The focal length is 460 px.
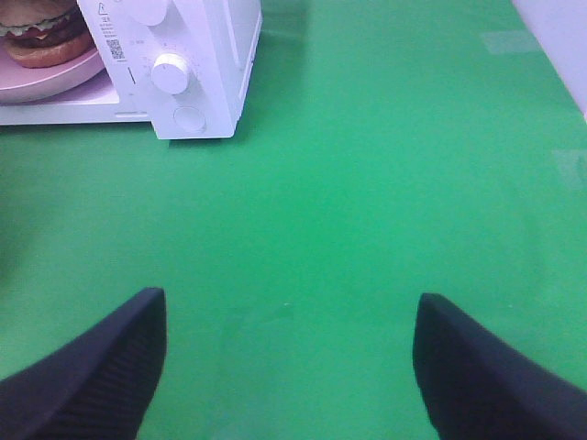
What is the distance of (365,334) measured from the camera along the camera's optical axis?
37.9 cm

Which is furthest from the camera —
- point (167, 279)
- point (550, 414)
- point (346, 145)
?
point (346, 145)

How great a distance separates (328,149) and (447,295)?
0.697ft

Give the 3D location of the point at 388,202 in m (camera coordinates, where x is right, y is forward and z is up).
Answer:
(0.097, 0.469, 0.002)

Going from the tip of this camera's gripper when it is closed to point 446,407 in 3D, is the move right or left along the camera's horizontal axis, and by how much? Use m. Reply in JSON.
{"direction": "right", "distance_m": 0.034}

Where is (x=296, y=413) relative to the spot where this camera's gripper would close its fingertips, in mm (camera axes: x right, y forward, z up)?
(2, 222, -125)

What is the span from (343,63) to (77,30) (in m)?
0.33

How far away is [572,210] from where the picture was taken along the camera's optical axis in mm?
443

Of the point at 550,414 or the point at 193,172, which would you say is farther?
the point at 193,172

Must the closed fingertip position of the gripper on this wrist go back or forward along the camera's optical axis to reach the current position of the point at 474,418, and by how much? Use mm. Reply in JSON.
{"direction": "back", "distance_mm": 30}

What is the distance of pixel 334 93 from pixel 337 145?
0.10m

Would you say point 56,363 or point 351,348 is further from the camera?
point 351,348

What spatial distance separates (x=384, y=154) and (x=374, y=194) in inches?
2.43

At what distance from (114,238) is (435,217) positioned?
0.32 meters

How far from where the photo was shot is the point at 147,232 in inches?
18.40

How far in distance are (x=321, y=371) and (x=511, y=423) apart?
30.1cm

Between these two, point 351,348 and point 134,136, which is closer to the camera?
point 351,348

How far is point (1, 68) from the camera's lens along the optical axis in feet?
1.68

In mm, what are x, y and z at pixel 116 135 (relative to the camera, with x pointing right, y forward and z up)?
(-220, 572, 85)

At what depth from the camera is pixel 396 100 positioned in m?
0.57

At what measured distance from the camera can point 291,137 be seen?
545 mm

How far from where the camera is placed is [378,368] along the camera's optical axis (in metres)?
0.36

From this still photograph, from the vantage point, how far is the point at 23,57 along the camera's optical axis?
1.622 ft

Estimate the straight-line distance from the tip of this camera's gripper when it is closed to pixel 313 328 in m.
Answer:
0.28

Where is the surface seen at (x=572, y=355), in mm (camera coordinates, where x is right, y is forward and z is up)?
(213, 354, -116)

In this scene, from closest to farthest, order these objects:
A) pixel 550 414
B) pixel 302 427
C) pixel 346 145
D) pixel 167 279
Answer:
pixel 550 414
pixel 302 427
pixel 167 279
pixel 346 145

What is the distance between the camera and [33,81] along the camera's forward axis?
0.49m
